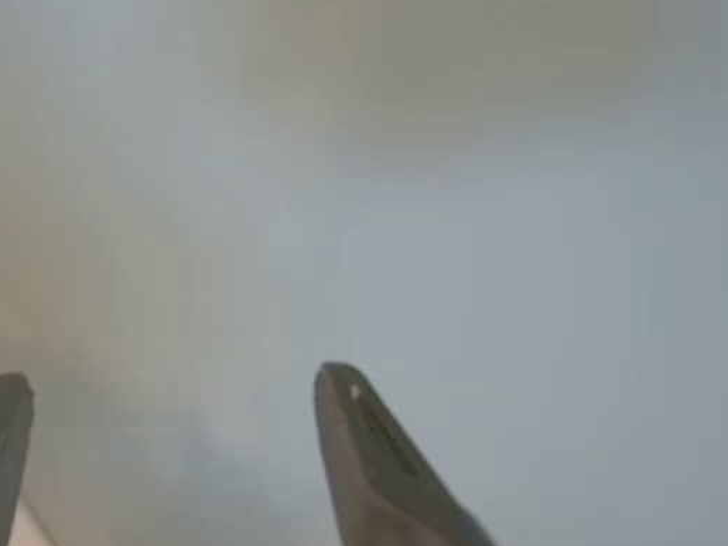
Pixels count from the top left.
Q: depth from camera for the point at (624, 180)
A rough figure will do. Reply in plain English.
A: The distance from the camera to the point at (624, 180) is 23 cm.
Q: Who's farther from the camera here, the point at (40, 277) or the point at (402, 113)? Reply in plain English.
A: Comparing the point at (40, 277) with the point at (402, 113), the object at greater depth is the point at (40, 277).
Q: Straight-line distance, the point at (532, 19) to the point at (40, 277)? A rough figure will do. Reply in plain English.
A: The point at (40, 277) lies at a distance from the point at (532, 19) of about 18 cm.
